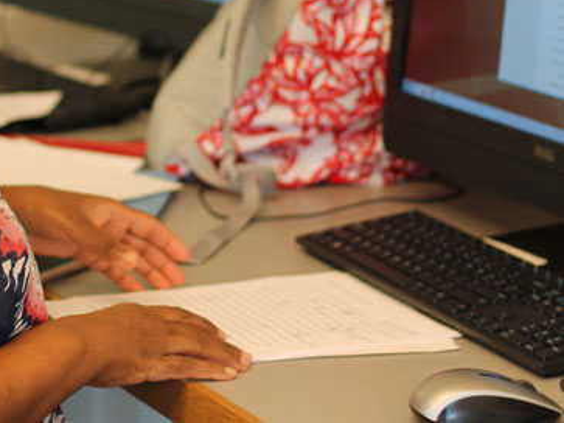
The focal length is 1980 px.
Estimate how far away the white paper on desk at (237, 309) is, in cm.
134.6
